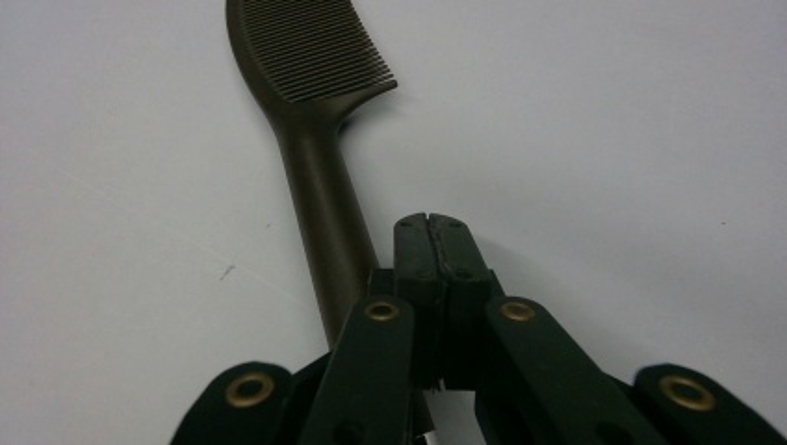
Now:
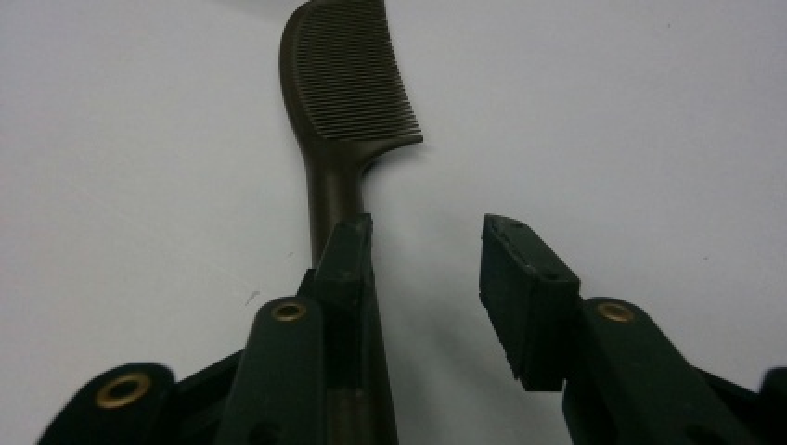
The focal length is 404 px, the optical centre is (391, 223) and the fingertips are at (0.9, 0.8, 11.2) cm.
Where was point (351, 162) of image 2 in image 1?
[325, 122]
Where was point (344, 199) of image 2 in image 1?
[324, 164]
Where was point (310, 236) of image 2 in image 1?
[294, 207]
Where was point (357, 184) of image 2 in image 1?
[335, 146]
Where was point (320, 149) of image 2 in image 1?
[288, 113]
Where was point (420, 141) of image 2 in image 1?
[394, 87]
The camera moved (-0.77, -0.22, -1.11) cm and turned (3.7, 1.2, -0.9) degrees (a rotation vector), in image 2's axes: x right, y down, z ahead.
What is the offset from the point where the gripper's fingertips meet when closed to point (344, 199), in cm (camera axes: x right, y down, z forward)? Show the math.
In image 1: (324, 164)
Lens distortion: small
With the camera's turn undone = (324, 164) rotated by (-3.7, -1.2, 0.9) degrees = (317, 189)
Disparity in x = 317 - 344 = -27 px
Pixels from centre = 317 - 391 = -74 px
Depth = (focal length · move right - pixels from centre · move ahead) / disparity = (404 · (-0.77) - (-74) · (-1.11)) / (-27) = (-311.08 - 82.14) / (-27) = -393.22 / (-27) = 14.6 cm
Right of the camera = (x - centre x) · depth / focal length = (344 - 391) · 14.6 / 404 = -1.7 cm
Down from the camera = (y - centre y) · depth / focal length = (199 - 223) · 14.6 / 404 = -0.9 cm
From the fingertips = (right, down, depth) - fingertips = (-1.7, -0.9, 14.6) - (0.9, 0.8, 11.2) = (-2.6, -1.7, 3.4) cm
Between the fingers? no
